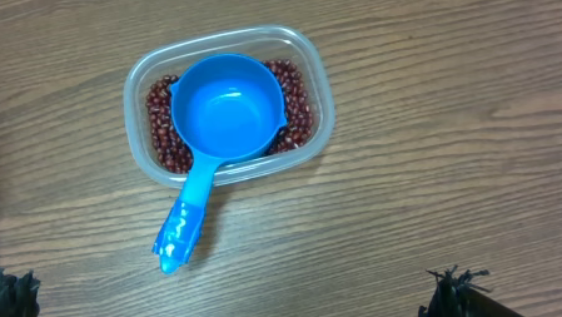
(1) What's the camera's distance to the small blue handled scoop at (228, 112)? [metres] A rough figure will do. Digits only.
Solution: 0.36
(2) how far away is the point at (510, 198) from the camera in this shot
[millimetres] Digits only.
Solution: 392
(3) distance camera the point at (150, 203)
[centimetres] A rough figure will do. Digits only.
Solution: 36
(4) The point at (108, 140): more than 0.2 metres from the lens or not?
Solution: Yes.
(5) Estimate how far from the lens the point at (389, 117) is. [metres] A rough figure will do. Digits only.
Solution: 0.40
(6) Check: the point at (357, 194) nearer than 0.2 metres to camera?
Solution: No.
